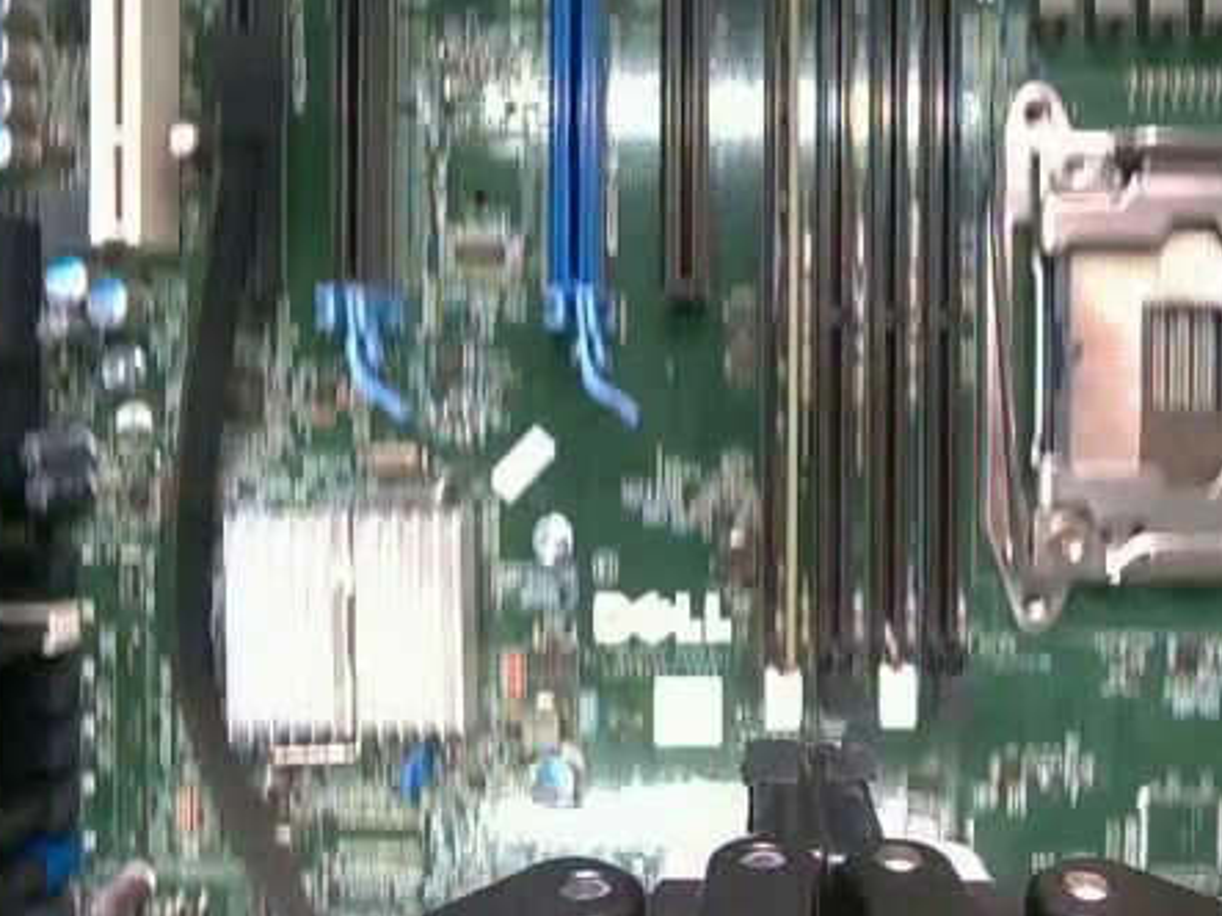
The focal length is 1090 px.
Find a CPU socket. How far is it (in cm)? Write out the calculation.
Pixel: (1179, 274)
Edge pixels: (1183, 131), (1183, 580)
Size in the image = 580 - 131 = 449 px
Real size ≈ 8.6 cm
Distance = focal length × real size / size in the image = 1090 × 8.6 / 449 = 20.9 cm
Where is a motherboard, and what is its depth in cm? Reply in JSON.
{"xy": [867, 274], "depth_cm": 20.8}
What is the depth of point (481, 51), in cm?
20.9
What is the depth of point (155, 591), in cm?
21.0
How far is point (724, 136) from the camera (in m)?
0.209
